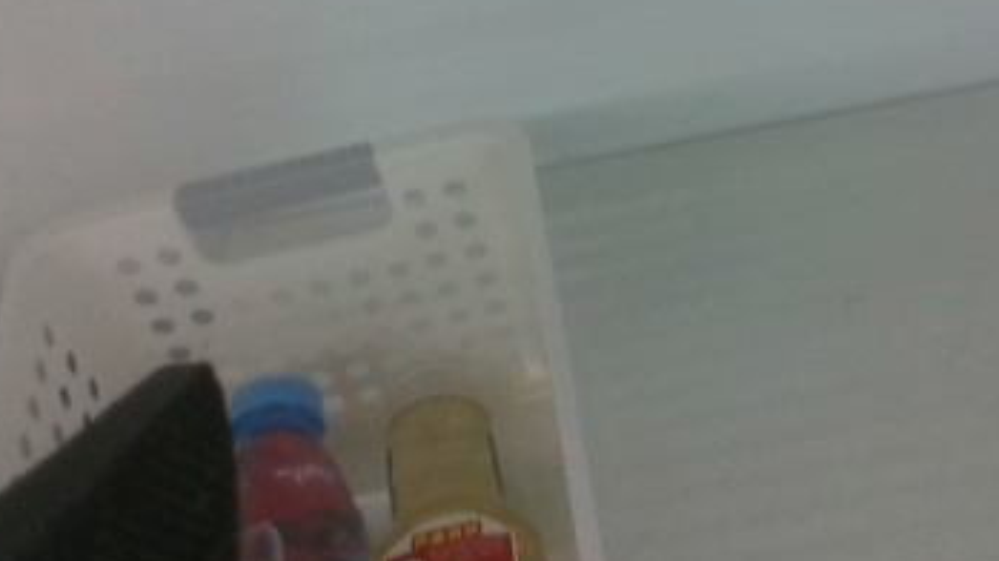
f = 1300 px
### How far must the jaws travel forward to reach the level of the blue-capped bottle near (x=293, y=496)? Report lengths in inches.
The blue-capped bottle near (x=293, y=496) is 9.3 in ahead.

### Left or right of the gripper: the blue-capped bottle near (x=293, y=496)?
The blue-capped bottle near (x=293, y=496)? left.

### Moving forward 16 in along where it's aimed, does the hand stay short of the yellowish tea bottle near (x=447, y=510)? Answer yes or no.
No.

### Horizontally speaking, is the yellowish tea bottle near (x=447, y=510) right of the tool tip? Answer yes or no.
No.

